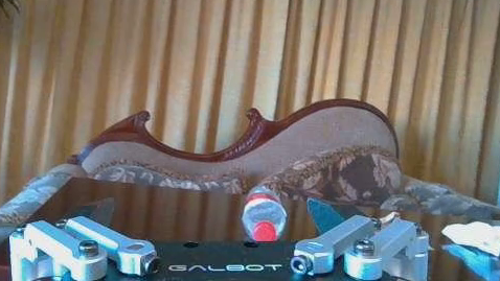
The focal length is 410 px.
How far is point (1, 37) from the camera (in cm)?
252.3
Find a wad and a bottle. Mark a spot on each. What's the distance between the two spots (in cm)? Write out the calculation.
Wad: pixel (480, 236), depth ~ 74.0 cm
Bottle: pixel (263, 216), depth ~ 66.7 cm
Difference in the image plane ~ 41.2 cm
Depth difference = 74.0 - 66.7 = 7.3 cm
Total distance = sqrt(difference in the image plane**2 + depth difference**2) = sqrt(41.2**2 + 7.3**2) = 41.8 cm
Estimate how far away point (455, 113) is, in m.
2.81
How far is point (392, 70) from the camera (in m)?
2.76
